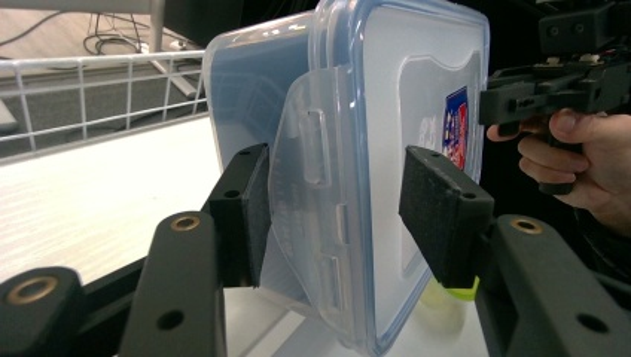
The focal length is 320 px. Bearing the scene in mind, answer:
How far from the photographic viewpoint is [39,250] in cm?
31.9

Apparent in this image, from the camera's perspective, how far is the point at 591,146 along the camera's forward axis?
0.232 metres

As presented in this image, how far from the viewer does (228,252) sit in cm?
8.4

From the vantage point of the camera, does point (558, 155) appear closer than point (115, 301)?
No

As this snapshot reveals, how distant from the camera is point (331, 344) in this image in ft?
1.213

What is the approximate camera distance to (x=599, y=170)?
0.246 m

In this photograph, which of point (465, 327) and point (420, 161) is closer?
point (420, 161)

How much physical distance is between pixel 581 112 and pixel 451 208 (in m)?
0.195

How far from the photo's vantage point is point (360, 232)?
0.379ft

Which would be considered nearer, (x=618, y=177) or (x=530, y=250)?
(x=530, y=250)

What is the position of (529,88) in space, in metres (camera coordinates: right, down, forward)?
(0.141, -0.060, 0.213)

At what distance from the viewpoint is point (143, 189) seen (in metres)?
0.412

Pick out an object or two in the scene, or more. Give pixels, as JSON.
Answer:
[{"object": "container", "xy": [387, 95]}]

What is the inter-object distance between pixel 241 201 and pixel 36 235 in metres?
0.368

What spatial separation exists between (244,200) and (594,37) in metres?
0.296

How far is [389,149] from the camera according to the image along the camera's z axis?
0.137 m

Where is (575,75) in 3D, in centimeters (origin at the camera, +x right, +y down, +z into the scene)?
(17.8, -7.1, 22.0)
